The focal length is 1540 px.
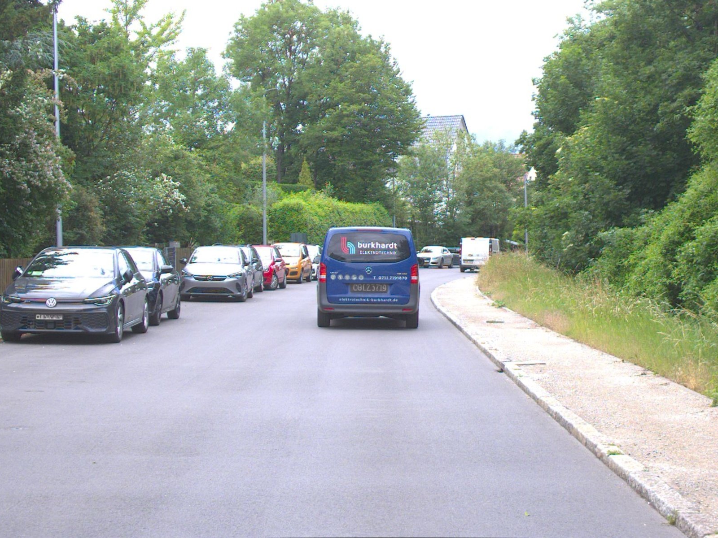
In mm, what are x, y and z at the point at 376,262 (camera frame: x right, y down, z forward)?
(306, -104, 26970)

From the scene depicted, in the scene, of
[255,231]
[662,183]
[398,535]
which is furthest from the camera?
[255,231]

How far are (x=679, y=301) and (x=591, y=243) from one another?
1419cm

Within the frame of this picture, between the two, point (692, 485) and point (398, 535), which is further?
point (692, 485)

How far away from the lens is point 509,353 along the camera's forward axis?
850 inches

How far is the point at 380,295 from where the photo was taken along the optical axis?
88.0ft

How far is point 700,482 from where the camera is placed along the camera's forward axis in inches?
382

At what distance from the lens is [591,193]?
41.8 m

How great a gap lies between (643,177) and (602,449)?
28487 mm

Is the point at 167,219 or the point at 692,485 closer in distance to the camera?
the point at 692,485

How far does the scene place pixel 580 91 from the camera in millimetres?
47168

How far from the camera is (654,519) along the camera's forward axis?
8.83m

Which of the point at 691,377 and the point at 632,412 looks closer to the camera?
the point at 632,412

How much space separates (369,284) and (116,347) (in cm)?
568

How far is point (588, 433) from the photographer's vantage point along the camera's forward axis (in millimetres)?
12407

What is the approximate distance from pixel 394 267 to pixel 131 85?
58.4ft

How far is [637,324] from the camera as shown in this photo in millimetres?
21971

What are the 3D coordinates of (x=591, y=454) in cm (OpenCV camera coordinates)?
(177, 140, 1167)

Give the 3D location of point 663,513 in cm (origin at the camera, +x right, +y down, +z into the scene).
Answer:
(177, 141, 893)

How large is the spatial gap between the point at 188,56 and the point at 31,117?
35.8m

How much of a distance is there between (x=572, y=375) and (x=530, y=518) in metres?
9.26

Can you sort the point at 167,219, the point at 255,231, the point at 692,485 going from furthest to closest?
the point at 255,231
the point at 167,219
the point at 692,485

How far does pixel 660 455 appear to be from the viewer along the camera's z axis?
1098cm
